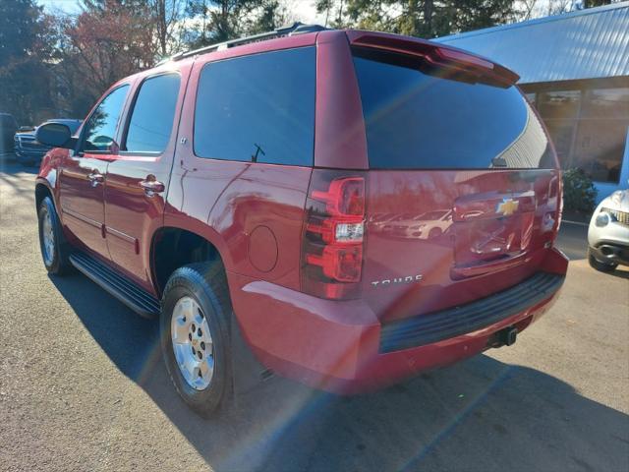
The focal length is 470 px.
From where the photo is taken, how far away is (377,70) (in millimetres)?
2191

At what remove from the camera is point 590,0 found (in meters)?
20.3

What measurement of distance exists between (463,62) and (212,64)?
1447 millimetres

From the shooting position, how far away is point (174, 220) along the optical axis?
2.77m

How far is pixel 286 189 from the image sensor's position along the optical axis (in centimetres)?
208

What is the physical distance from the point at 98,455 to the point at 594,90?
13608 millimetres

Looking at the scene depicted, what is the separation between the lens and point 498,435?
268 centimetres

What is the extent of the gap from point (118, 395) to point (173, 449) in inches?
26.4

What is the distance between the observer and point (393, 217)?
6.71 ft

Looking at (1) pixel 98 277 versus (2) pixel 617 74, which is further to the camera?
(2) pixel 617 74

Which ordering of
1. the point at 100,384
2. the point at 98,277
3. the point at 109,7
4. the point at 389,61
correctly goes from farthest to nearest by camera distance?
the point at 109,7 > the point at 98,277 > the point at 100,384 > the point at 389,61

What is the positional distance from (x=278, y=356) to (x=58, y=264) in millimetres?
3695

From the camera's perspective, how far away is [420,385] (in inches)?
124

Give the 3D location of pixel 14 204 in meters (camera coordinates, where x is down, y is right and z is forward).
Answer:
(-0.65, -6.07, 9.43)

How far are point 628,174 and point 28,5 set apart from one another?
3919 centimetres

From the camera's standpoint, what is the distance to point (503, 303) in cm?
260

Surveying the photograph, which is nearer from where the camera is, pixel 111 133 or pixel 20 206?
pixel 111 133

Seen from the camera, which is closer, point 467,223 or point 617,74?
point 467,223

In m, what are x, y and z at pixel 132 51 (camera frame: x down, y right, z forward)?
(-8.97, -8.87, 22.69)

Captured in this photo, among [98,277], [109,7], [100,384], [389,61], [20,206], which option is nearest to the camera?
[389,61]

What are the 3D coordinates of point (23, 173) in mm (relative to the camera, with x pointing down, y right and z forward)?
(-2019, -9425, 15078)

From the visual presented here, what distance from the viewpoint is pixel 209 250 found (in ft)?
9.45

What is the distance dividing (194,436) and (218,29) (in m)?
24.3
